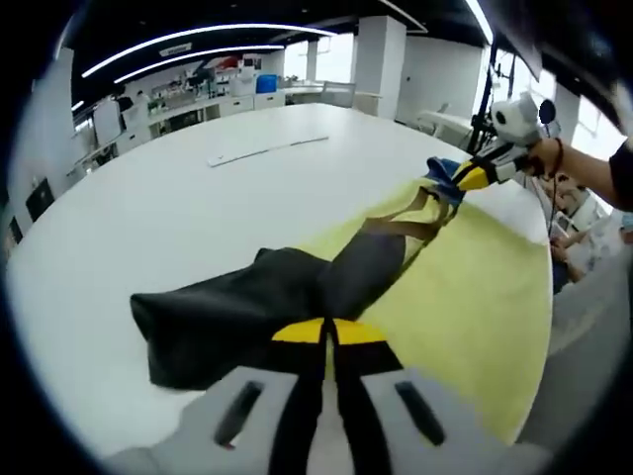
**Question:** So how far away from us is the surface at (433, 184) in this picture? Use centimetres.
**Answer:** 29.0

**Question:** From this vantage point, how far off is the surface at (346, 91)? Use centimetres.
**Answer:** 221.5

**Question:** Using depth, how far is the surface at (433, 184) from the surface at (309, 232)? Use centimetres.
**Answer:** 21.1

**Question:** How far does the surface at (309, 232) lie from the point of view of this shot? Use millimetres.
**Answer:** 228

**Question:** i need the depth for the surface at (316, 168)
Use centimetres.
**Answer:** 35.1

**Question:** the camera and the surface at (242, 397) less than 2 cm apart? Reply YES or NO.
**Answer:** NO

